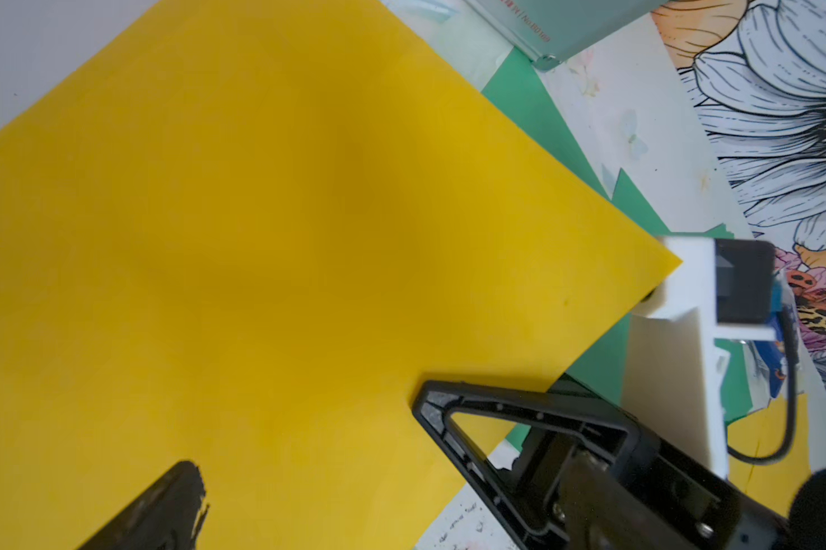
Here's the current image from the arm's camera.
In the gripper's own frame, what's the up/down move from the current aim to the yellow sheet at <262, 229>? Up 2.9 cm
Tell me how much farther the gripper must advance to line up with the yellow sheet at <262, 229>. 9.2 cm
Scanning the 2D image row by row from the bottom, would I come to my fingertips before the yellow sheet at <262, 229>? Yes
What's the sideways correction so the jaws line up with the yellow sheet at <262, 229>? Left 5.4 cm
